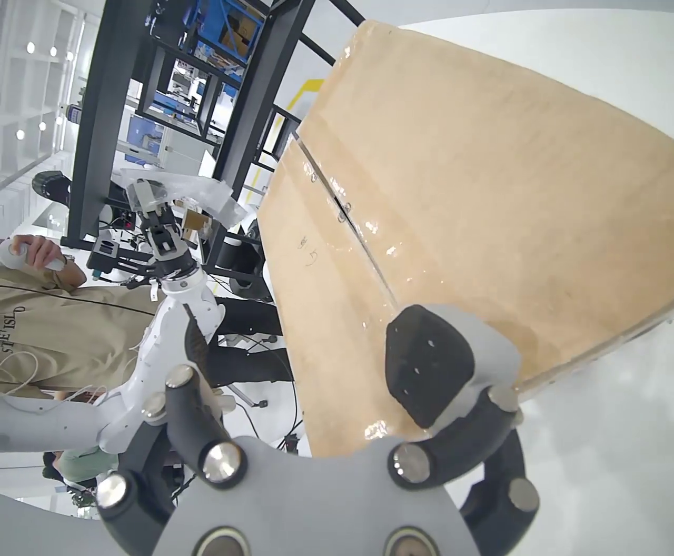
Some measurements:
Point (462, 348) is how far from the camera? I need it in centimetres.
The depth is 7.7 cm.

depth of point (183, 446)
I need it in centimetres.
Maybe 6.8 cm.

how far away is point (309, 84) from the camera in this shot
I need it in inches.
Looks like 79.0 in.

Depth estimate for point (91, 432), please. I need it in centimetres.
Roughly 47.4 cm.

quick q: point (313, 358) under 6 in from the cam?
no

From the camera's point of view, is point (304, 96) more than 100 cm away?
yes

